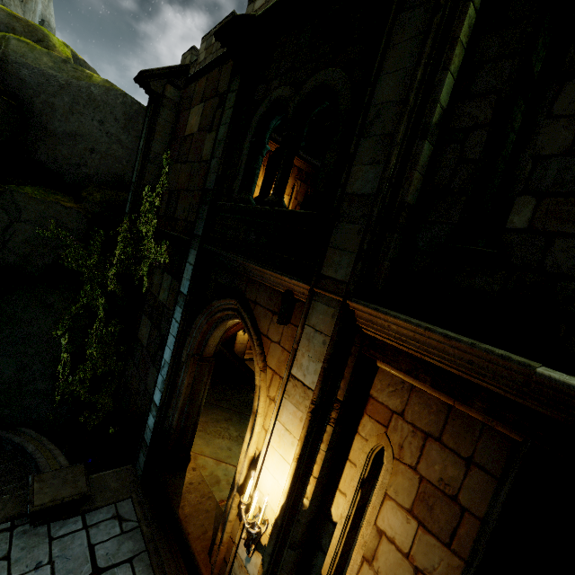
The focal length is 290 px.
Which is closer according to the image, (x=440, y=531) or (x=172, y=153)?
(x=440, y=531)

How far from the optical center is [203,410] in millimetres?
9477

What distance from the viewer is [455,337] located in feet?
7.55

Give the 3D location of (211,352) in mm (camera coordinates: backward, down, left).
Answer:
(-6027, 1366, 1592)

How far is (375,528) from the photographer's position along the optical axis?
2996 millimetres

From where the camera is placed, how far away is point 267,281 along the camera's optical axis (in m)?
4.38

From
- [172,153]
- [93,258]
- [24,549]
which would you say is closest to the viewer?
[24,549]

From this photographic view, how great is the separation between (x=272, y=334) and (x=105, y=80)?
11410 millimetres

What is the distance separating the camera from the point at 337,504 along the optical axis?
336 cm

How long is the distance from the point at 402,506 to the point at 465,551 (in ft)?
1.81

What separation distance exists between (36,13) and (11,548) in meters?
27.1

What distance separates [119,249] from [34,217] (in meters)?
2.90

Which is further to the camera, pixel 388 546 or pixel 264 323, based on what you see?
pixel 264 323

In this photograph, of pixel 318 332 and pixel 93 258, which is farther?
pixel 93 258

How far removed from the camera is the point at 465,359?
92.0 inches

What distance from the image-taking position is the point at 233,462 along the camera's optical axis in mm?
7617

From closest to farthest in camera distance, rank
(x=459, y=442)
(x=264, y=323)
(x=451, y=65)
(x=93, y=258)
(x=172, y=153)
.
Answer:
(x=459, y=442)
(x=451, y=65)
(x=264, y=323)
(x=172, y=153)
(x=93, y=258)

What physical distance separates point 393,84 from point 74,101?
1134 cm

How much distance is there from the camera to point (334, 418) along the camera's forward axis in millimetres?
3258

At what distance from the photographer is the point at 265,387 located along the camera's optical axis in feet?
13.5

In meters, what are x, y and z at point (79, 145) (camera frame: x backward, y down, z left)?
(-10.01, -4.93, 7.24)

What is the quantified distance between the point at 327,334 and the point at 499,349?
1.57 metres

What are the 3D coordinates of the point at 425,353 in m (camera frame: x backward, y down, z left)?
(-2.61, 0.60, -1.25)
